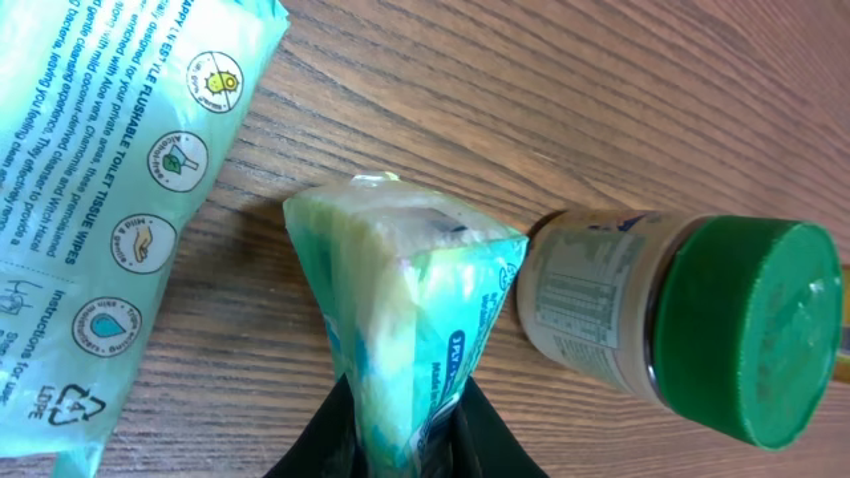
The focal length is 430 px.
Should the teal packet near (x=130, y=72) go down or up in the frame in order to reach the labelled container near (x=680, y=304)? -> down
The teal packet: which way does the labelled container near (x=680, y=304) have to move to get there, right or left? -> left
